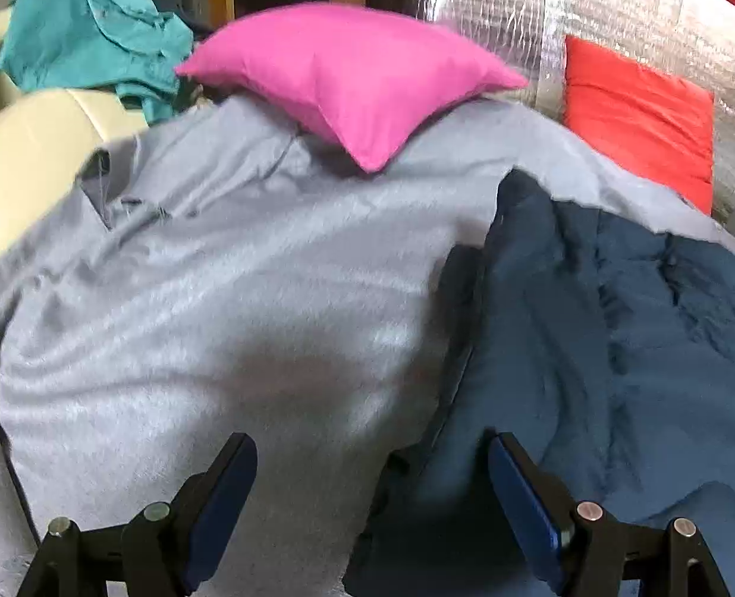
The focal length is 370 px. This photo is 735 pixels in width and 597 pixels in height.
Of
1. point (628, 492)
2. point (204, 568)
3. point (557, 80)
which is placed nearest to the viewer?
point (204, 568)

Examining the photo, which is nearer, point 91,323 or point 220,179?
point 91,323

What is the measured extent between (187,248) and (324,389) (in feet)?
0.68

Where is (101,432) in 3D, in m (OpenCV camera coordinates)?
(-0.171, 0.080, 0.175)

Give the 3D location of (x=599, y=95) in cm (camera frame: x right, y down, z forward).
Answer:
(49.2, -45.7, 57.8)

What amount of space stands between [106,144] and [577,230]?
0.48 m

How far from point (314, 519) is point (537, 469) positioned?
0.12 meters

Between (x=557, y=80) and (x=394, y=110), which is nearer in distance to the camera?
(x=394, y=110)

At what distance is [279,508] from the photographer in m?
0.15

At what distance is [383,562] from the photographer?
9.8cm

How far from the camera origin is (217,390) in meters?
0.20

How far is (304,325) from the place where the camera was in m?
0.24

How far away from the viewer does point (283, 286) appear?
0.27 meters

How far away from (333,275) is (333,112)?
0.623 ft

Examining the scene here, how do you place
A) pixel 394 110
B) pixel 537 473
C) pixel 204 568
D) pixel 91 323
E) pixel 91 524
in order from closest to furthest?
pixel 204 568 < pixel 537 473 < pixel 91 524 < pixel 91 323 < pixel 394 110

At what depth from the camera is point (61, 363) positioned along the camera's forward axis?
0.21m

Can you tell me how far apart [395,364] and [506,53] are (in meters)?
0.89

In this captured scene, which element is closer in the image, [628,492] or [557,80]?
[628,492]

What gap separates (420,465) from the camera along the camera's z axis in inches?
4.58

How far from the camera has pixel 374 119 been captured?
346 millimetres

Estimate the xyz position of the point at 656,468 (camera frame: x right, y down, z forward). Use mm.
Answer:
(120, 66, 102)

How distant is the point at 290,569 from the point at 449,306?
19.0 cm

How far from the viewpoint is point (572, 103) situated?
60.8cm
